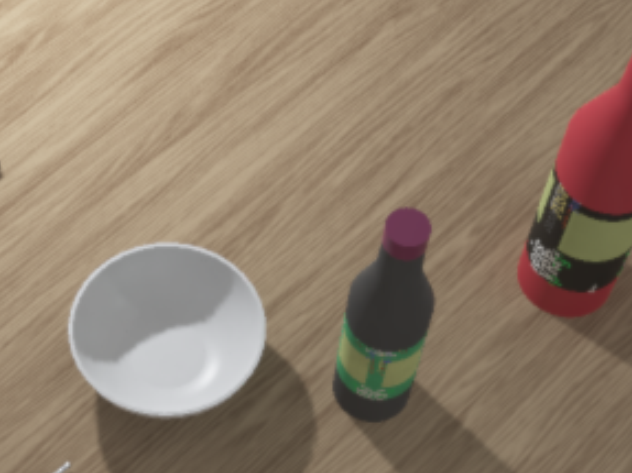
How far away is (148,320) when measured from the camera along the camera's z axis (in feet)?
3.946

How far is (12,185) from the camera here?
126.7 centimetres

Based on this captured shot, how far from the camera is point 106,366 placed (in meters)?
1.170

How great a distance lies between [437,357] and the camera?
1.208 meters

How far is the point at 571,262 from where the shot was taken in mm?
1171

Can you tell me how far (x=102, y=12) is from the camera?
1.372m

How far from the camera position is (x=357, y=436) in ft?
3.828
